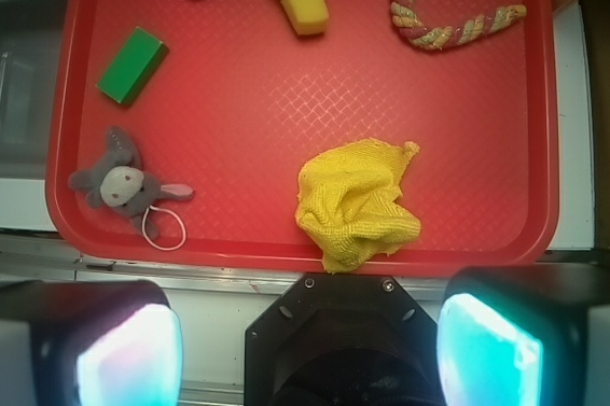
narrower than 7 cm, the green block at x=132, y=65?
Yes
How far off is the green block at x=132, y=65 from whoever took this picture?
Approximately 0.289 m
